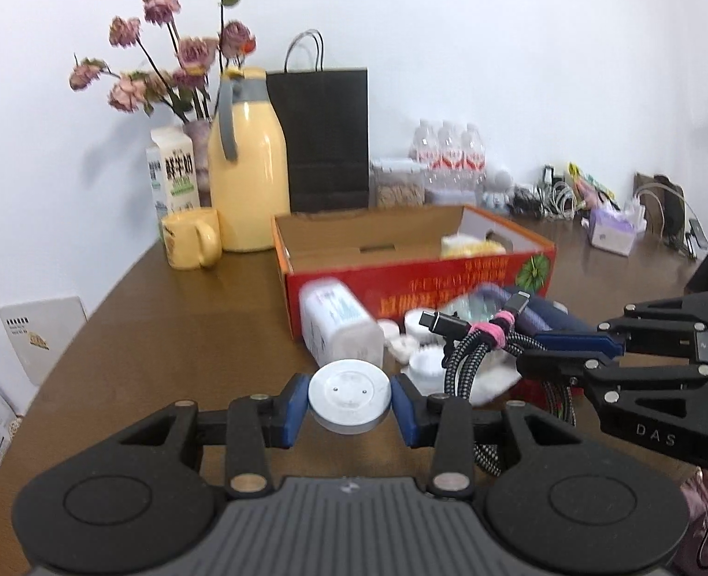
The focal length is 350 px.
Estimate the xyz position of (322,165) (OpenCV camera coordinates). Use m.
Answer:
(-0.064, -0.250, 0.674)

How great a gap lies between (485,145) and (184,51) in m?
0.742

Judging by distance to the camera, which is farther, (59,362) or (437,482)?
(59,362)

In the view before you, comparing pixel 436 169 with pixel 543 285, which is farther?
pixel 436 169

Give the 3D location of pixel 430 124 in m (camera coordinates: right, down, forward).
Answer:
(0.183, -0.394, 0.756)

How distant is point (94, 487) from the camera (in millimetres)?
45

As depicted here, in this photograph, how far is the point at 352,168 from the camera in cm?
68.4

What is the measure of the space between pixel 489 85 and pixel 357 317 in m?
0.827

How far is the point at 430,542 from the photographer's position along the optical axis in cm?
4.3

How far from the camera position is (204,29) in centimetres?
57.7

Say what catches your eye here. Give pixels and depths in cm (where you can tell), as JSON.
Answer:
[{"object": "clear plastic container", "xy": [340, 325]}, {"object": "open red cardboard box", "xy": [414, 260]}, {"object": "brown table", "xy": [168, 321], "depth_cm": 36.8}, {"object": "white round disc", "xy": [349, 397], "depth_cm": 12.6}, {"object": "yellow thermos jug", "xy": [247, 172], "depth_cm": 51.5}]

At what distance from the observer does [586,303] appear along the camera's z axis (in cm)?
39.7

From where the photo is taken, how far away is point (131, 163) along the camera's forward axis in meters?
0.675

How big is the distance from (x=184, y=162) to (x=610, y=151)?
4.136 feet

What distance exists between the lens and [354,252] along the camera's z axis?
1.810ft

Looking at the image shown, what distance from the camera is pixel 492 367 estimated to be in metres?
0.252

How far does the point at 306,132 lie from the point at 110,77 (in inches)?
21.15

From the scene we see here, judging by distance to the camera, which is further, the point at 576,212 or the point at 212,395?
the point at 576,212
